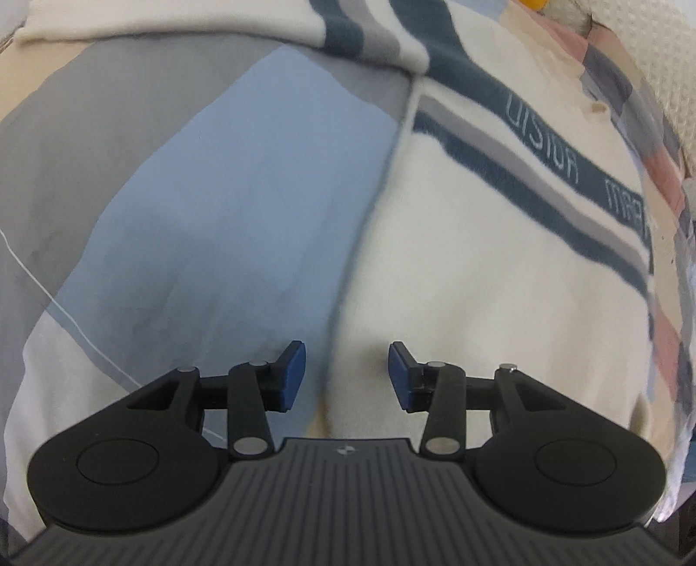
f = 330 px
[request] distance camera the outstretched sleeve at column 183, row 21
Answer "none" if you can't see it.
[reply] approx. 192 mm
[request] Is the point at column 226, row 354 nearer than 400 mm to the camera or not?
[reply] yes
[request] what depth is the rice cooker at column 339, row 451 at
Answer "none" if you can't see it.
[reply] none
[request] How far is the point at column 296, row 155 from where the picture was taken?
[reply] approx. 201 mm
